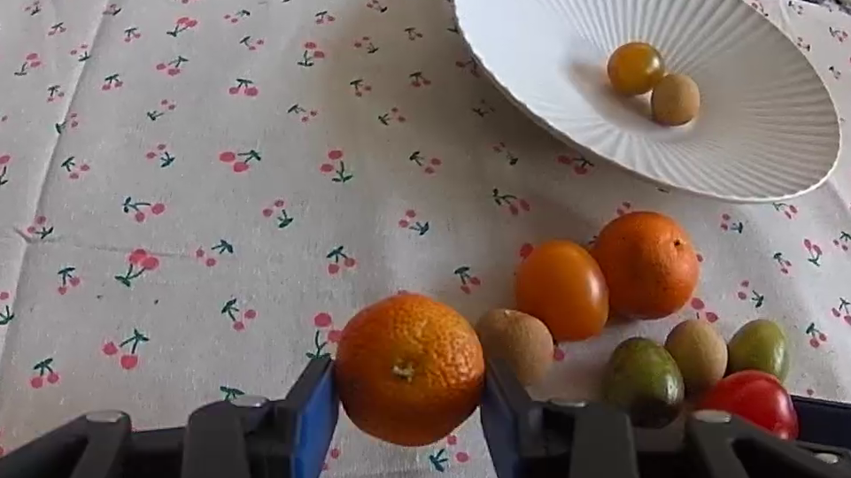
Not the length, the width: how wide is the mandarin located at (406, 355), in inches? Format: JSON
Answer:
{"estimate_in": 1.3}
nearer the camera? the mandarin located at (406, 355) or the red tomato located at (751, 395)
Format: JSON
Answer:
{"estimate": "mandarin"}
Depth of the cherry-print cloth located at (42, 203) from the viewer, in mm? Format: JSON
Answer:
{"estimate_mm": 248}
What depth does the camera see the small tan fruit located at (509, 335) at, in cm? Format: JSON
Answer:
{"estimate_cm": 21.5}
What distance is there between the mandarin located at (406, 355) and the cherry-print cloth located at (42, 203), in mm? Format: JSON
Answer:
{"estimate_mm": 193}
